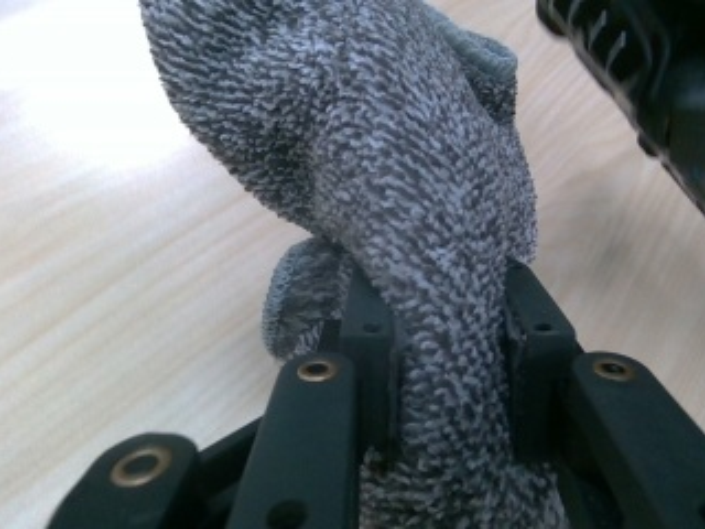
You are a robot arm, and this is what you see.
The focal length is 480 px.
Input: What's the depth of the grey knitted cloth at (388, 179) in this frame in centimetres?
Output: 7.4 cm
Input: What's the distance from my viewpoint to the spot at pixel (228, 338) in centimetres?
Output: 20.0 cm
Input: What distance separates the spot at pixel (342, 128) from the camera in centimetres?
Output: 7.7 cm
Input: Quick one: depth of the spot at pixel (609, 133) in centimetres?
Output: 29.1 cm
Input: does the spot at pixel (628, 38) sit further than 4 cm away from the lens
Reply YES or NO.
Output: YES
